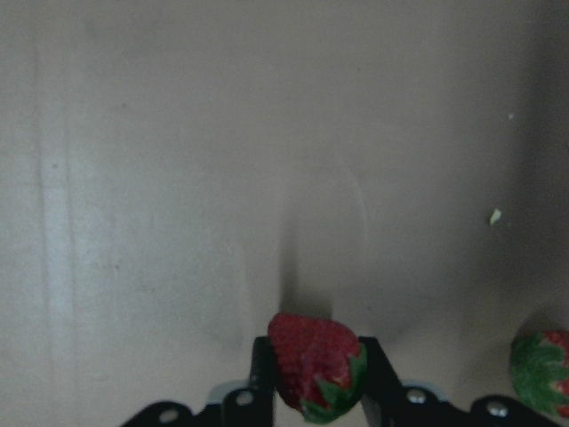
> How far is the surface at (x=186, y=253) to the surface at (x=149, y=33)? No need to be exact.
8 cm.
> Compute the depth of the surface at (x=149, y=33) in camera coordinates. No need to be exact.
14 cm.
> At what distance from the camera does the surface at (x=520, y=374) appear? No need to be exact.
16 cm.
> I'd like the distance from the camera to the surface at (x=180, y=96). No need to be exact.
15 cm.
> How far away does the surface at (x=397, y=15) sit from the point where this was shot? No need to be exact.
14 cm.
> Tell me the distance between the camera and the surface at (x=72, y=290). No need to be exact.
16 cm.
